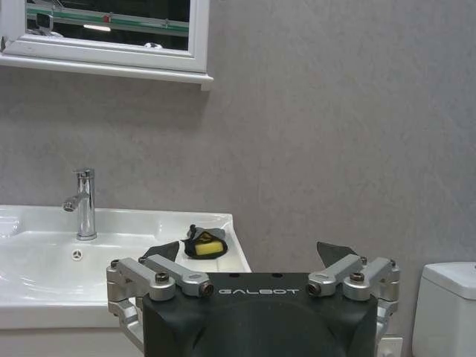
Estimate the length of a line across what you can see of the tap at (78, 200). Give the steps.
Actual span ≈ 18.6 cm
Edge pixels: (77, 170), (80, 240)
Span in the image = √((80 - 77)² + (240 - 170)²) = 70 px
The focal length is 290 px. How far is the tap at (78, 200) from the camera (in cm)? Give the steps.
Depth = focal length · actual span / span in the image = 290 · 18.6 / 70 = 77.1 cm
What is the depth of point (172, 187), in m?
0.85
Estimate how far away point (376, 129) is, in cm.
90.8
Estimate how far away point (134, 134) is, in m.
0.82
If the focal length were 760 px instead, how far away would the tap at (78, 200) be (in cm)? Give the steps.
Depth = focal length · actual span / span in the image = 760 · 18.6 / 70 = 201.9 cm
